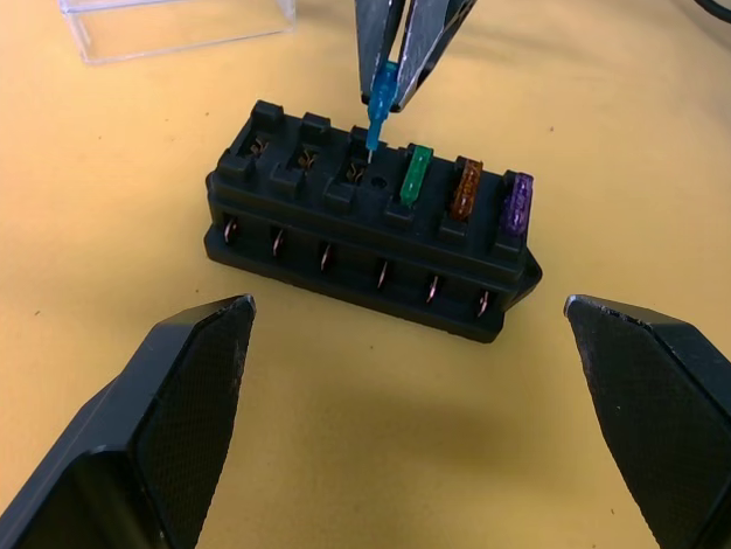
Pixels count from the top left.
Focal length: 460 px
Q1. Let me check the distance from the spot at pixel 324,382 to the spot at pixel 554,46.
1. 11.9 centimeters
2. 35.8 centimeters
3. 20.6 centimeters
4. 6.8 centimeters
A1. 3. 20.6 centimeters

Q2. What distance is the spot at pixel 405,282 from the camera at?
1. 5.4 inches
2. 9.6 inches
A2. 1. 5.4 inches

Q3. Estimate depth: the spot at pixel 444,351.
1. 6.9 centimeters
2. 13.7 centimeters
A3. 2. 13.7 centimeters

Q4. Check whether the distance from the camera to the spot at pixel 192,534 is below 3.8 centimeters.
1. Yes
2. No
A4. 2. No

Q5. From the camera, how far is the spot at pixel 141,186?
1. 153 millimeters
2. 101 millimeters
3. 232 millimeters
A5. 1. 153 millimeters

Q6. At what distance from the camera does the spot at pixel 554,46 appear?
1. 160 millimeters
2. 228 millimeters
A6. 2. 228 millimeters

